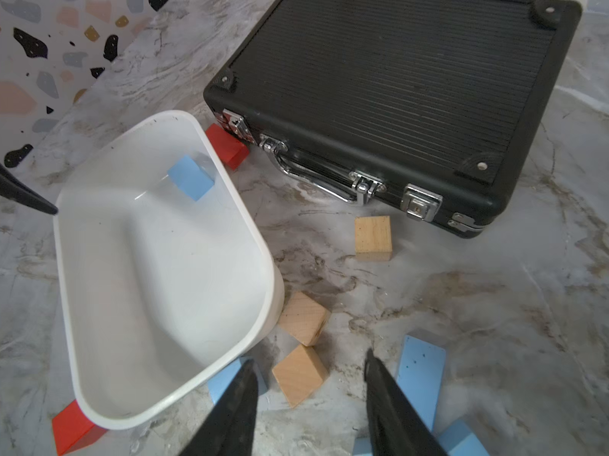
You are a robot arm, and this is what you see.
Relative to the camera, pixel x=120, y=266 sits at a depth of 278 mm.
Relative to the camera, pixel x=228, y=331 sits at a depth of 237 mm.
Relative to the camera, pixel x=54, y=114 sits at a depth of 489 mm.
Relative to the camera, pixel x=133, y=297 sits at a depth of 267 mm.
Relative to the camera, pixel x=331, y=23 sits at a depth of 265 mm.
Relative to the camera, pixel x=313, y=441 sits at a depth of 197 mm.
